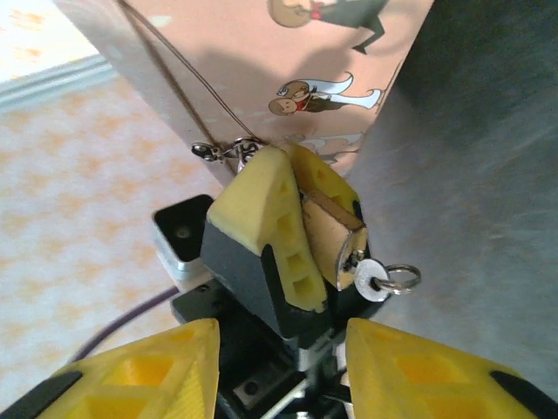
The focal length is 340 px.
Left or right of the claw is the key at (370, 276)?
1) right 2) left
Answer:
1)
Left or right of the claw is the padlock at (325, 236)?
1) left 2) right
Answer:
2)
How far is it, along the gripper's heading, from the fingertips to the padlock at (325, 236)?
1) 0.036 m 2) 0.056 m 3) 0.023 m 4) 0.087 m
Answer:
1)
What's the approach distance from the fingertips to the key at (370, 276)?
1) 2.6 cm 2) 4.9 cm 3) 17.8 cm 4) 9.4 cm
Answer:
1)
